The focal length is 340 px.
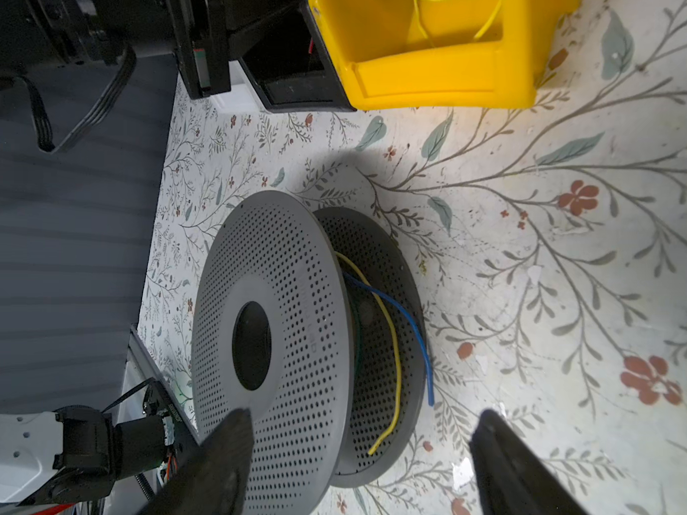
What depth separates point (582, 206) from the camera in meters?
0.150

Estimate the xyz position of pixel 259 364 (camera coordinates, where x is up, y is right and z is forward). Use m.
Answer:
(-0.069, -0.058, 0.246)

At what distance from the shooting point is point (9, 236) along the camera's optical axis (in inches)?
23.16

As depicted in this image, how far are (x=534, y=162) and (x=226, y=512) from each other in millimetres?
181

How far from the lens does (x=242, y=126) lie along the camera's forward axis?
42.5 cm

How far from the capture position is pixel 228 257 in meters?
0.272

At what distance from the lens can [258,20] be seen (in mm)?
208

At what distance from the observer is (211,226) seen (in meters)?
0.470

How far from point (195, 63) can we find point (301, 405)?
0.199 m

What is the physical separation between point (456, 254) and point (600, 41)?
0.120 metres

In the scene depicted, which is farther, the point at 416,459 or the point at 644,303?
the point at 416,459

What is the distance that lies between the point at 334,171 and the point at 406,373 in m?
0.162

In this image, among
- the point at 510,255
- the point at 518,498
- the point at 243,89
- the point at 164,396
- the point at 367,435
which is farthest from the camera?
the point at 164,396

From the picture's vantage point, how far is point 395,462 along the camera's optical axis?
0.221 metres

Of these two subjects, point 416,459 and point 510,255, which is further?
point 416,459

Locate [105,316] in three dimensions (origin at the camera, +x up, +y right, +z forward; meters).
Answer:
(-0.106, -0.467, 0.703)

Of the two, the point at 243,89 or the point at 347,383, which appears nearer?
the point at 347,383

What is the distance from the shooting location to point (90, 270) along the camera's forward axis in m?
0.671

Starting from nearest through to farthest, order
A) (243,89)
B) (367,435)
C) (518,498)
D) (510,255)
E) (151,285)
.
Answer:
(518,498) → (510,255) → (367,435) → (243,89) → (151,285)

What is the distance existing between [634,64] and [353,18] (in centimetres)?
14.6

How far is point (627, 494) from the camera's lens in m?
0.135

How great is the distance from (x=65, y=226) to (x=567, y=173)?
76.7 cm

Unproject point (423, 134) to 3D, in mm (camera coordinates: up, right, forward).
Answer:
(78, 54, 220)
